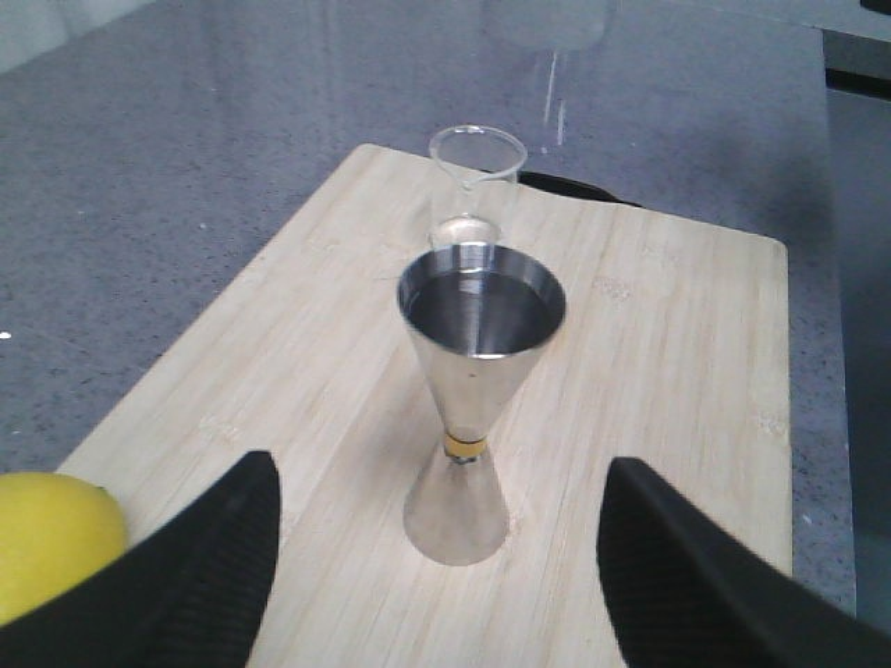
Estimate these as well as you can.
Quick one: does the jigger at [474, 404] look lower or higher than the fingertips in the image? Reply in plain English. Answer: In the image, the jigger at [474, 404] appears higher than the fingertips.
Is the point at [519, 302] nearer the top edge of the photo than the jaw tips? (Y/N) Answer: Y.
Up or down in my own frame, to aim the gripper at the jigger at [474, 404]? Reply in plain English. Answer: Shift down.
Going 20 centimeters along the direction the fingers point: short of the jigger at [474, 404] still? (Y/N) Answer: N
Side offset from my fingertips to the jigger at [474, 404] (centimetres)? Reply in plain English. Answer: 0.9 centimeters to the right, roughly.
